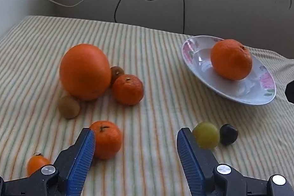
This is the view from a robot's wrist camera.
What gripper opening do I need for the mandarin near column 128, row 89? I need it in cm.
3.9 centimeters
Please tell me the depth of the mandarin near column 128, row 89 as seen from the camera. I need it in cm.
22.8 centimeters
